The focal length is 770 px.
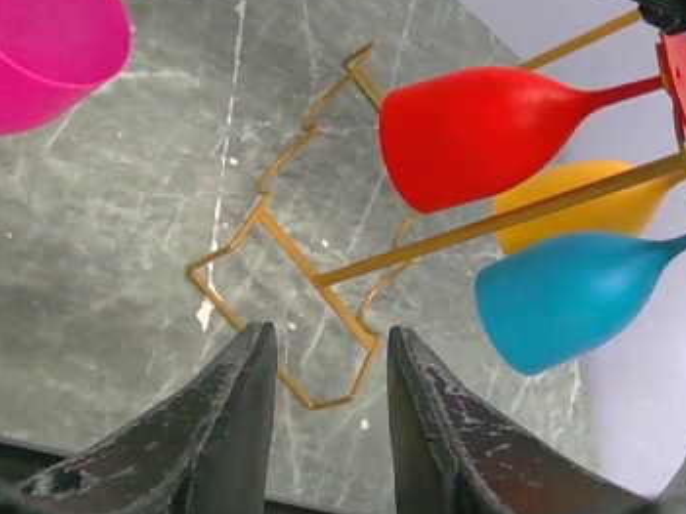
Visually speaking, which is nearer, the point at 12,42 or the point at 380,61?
the point at 12,42

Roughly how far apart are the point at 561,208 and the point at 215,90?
0.313 metres

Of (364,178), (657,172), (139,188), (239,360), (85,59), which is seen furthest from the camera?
(364,178)

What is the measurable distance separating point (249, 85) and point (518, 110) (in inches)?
12.39

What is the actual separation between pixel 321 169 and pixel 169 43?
0.585 ft

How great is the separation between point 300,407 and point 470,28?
66.2cm

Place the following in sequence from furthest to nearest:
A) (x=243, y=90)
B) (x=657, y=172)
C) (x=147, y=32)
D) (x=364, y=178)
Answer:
(x=364, y=178)
(x=243, y=90)
(x=147, y=32)
(x=657, y=172)

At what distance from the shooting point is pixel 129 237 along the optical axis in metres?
0.528

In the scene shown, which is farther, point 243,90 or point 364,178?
point 364,178

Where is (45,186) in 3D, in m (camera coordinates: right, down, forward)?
(-0.192, -0.046, 0.491)

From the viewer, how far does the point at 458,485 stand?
0.079 meters

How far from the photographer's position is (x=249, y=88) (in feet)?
2.193

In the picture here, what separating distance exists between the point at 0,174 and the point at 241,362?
0.403 m

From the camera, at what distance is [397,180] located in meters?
0.460

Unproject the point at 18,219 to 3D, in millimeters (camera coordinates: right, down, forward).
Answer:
(-201, -23, 470)

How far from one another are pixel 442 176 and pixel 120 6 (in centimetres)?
19.9

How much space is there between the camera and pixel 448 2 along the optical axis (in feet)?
3.357

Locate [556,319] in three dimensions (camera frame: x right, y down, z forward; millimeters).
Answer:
(130, 38, 467)

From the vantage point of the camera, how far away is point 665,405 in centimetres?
94.6

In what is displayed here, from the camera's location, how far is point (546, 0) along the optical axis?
104.7 centimetres

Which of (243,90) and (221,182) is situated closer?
(221,182)

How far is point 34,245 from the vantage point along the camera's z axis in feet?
1.552

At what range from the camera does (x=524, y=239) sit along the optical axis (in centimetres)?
52.8
